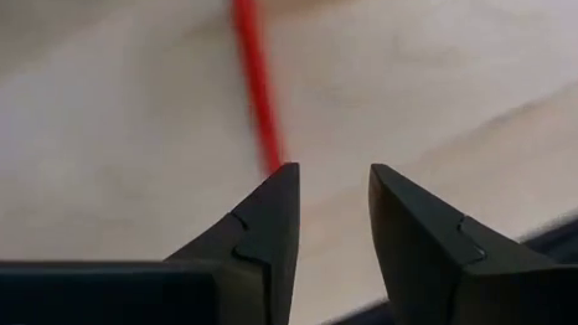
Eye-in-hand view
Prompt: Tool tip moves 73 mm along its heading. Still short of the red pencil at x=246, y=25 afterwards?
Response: no

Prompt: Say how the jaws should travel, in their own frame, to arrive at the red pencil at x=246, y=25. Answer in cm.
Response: The hand-frame displacement from the fingertips to the red pencil at x=246, y=25 is 2.8 cm left, 3.8 cm up and 3.1 cm forward.

